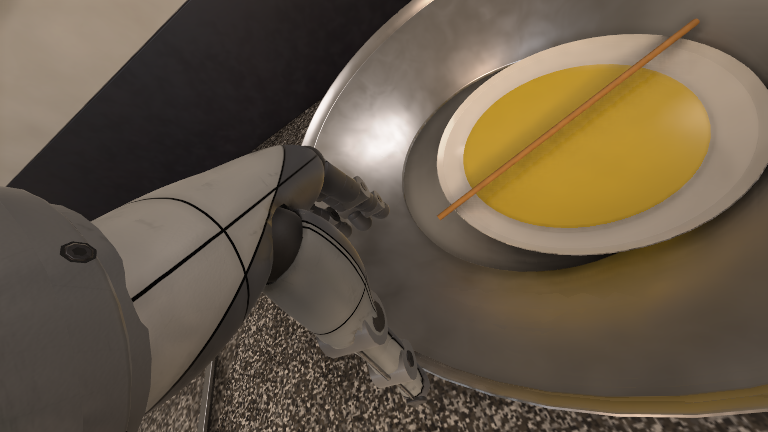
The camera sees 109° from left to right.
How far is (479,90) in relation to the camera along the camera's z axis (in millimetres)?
549

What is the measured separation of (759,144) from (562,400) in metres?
0.36

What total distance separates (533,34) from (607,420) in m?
0.66

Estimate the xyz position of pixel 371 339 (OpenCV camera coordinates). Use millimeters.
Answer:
(-5, 46, 103)

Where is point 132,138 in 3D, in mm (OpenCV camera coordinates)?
(-851, -262, 938)

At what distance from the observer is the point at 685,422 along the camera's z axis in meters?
0.28

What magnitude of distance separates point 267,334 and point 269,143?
0.71 m

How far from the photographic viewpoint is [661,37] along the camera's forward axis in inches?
16.22

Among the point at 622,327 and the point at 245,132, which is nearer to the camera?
the point at 622,327

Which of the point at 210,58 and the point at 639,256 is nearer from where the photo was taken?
the point at 639,256

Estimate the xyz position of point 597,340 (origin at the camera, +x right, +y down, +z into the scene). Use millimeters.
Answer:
(194, 113, 252)

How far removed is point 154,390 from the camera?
0.05m

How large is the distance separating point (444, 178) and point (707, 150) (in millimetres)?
325

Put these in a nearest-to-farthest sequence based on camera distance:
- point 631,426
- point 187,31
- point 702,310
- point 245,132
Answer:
point 702,310
point 631,426
point 187,31
point 245,132

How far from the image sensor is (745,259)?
0.809 ft

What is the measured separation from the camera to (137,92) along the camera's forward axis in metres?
0.84

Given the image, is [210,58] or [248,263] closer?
[248,263]

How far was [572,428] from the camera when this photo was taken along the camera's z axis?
0.31 metres

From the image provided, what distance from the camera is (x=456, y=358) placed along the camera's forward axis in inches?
10.95

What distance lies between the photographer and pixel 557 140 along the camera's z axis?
0.43 metres

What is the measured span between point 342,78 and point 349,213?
52.6cm

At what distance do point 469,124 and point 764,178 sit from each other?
367 mm

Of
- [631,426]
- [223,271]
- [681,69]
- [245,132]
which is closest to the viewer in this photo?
[223,271]
